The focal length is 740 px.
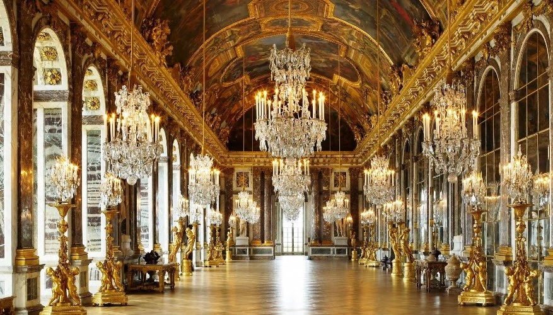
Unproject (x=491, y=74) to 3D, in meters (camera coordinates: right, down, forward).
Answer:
(5.05, -1.95, 17.38)

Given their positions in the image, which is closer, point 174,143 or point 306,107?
point 306,107

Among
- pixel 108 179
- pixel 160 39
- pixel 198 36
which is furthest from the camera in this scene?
pixel 198 36

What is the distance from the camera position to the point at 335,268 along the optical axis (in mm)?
30906

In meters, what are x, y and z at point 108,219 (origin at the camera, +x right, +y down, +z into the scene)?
(-3.41, 1.26, 15.03)

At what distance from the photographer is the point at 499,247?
51.5 ft

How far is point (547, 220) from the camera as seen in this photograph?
43.0 feet

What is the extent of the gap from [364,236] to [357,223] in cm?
632

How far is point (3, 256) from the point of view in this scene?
11.7 m

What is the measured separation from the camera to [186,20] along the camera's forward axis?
24.9 metres

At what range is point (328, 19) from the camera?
95.1 ft

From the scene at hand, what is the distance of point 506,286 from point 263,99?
6.29 m

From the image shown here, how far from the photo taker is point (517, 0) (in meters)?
14.4

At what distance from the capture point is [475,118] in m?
13.4

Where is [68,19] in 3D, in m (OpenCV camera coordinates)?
(-4.15, -2.76, 14.77)

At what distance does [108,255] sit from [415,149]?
14804mm

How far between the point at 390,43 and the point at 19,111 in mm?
17749

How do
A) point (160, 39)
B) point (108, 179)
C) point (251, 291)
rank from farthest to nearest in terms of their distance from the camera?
1. point (160, 39)
2. point (251, 291)
3. point (108, 179)

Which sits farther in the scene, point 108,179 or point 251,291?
point 251,291

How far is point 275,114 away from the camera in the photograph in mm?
14102

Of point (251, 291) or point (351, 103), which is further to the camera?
point (351, 103)

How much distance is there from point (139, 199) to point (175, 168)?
8.13 m

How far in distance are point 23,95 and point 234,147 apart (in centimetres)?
3309
